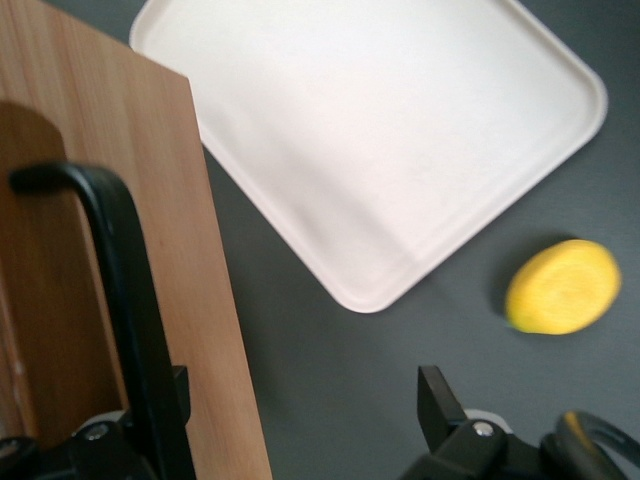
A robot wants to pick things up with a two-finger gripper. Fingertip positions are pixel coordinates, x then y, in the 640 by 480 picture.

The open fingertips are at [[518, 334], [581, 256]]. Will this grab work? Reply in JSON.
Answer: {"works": false, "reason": "finger_hits_object"}

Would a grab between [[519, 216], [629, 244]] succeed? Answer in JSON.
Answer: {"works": false, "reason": "slips"}

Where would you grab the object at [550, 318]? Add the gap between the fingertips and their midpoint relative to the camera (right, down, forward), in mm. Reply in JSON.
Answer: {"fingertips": [[495, 264], [593, 329]], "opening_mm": 89, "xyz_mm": [176, 45, 307]}

